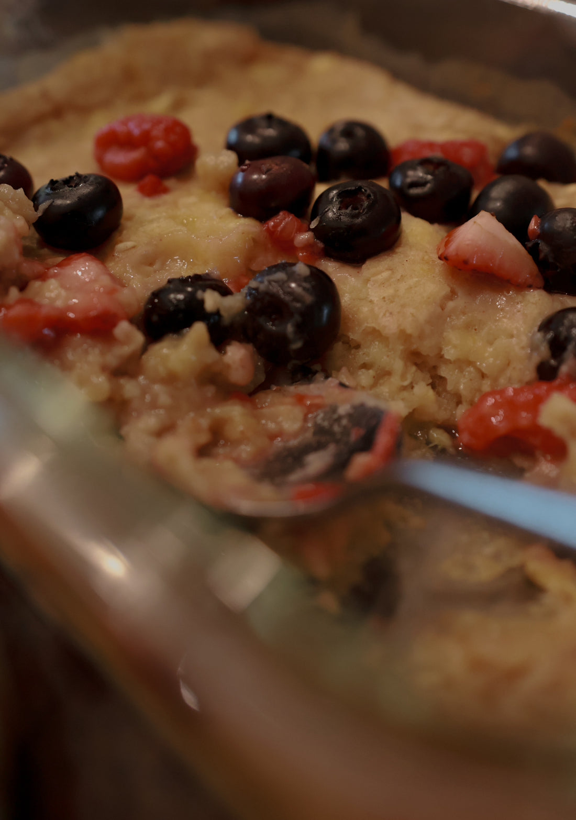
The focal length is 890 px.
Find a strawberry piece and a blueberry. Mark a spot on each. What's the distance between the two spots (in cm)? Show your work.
Strawberry piece: pixel (489, 252), depth ≈ 14.4 cm
Blueberry: pixel (291, 312), depth ≈ 13.3 cm
Offset across the image ≈ 3.4 cm
Depth offset = 14.4 − 13.3 = 1.1 cm
Distance = √(offset across the image² + depth offset²) = √(3.4² + 1.1²) = 3.6 cm
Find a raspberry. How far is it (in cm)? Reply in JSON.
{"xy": [143, 147], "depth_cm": 17.6}
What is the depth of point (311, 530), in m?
0.109
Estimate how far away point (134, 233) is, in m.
0.153
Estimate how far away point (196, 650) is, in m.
0.095
